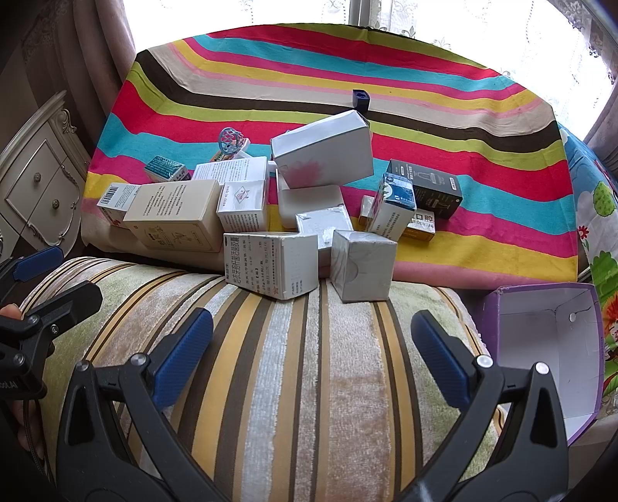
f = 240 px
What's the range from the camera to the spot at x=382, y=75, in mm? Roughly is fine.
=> I'd say 467 mm.
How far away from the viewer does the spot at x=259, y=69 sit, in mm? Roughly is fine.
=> The spot at x=259, y=69 sits about 447 mm away.
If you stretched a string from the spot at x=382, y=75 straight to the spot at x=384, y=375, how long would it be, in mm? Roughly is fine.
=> roughly 615 mm
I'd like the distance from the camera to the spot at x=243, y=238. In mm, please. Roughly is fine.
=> It's 172 mm away.
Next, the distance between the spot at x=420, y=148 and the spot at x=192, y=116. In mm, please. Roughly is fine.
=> It's about 406 mm.
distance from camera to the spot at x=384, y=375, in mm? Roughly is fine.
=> The depth is 95 mm.
